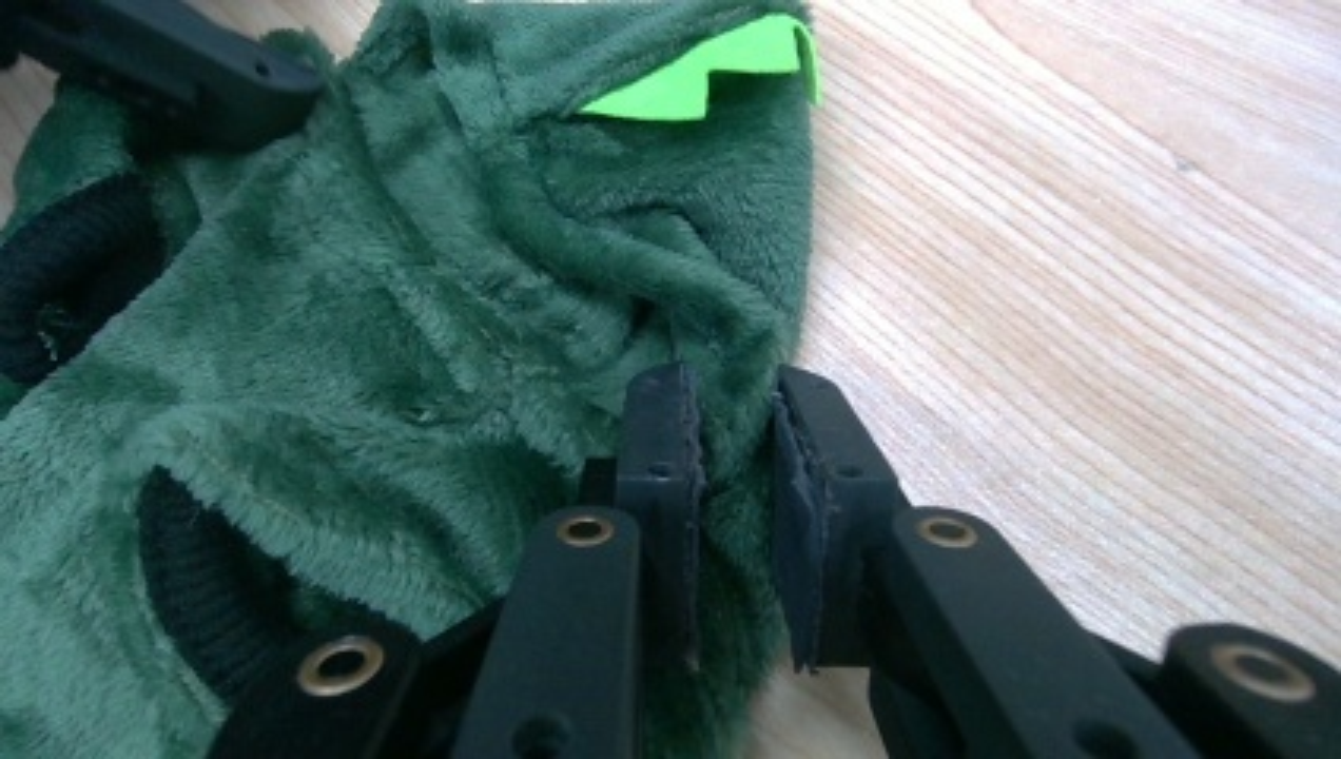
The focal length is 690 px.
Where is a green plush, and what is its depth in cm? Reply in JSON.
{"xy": [482, 248], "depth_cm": 10.9}
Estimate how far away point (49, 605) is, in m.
0.074
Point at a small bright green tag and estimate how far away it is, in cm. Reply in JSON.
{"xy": [766, 45], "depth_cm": 10.3}
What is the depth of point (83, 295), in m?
0.108
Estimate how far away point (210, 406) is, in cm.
7.7
